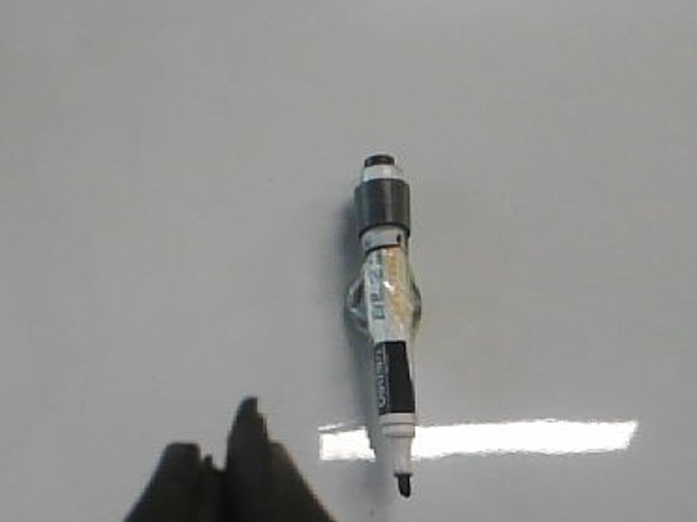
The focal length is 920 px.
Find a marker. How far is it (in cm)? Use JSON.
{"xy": [384, 297], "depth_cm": 36.3}
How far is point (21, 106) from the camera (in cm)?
41.8
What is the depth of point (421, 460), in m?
0.372
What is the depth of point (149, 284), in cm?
39.5
